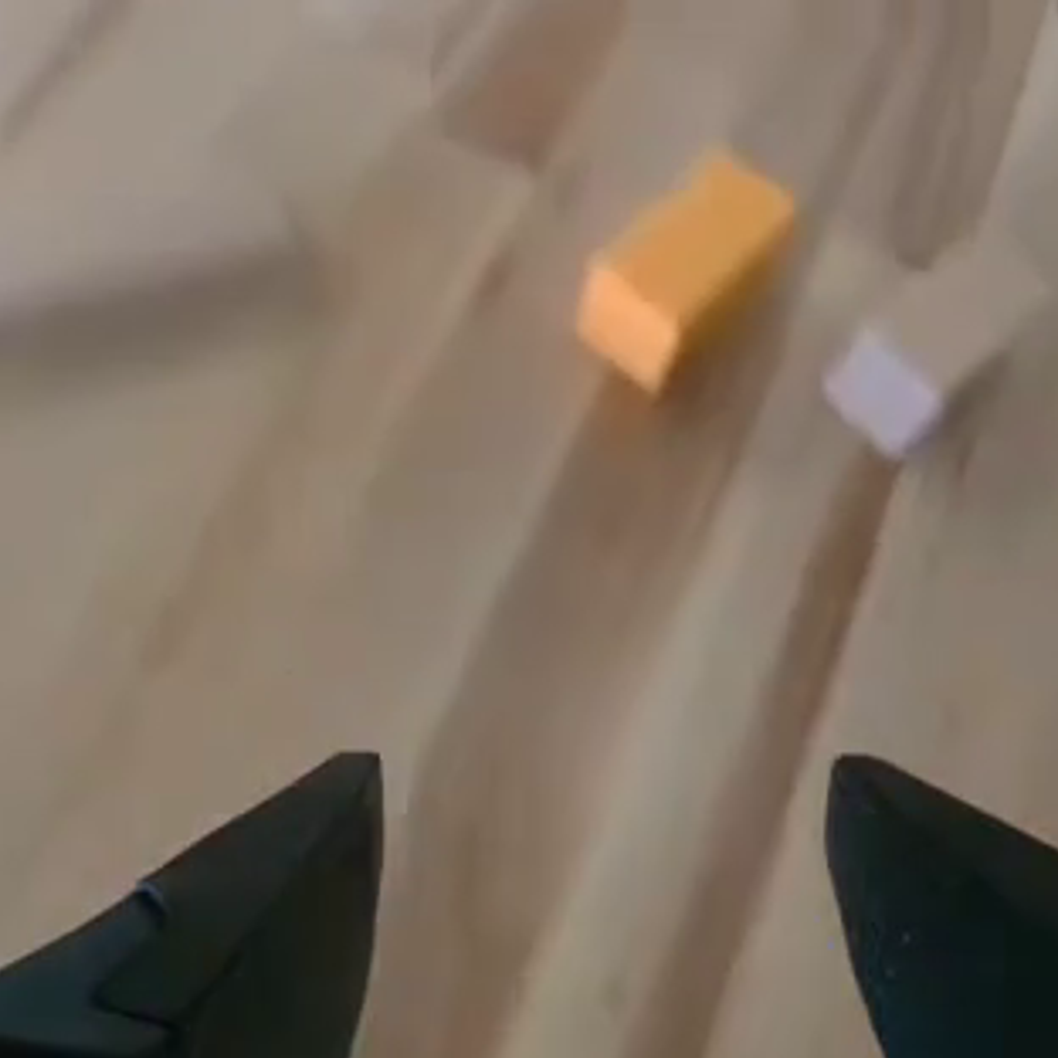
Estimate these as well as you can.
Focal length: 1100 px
Operator: Which way must the plain wood block at 944,334 move to reach the orange block at 686,269, left or right?
Robot: left
Operator: Would the gripper, opening to 50 mm, be wide enough for the orange block at 686,269? True or false?
Robot: true
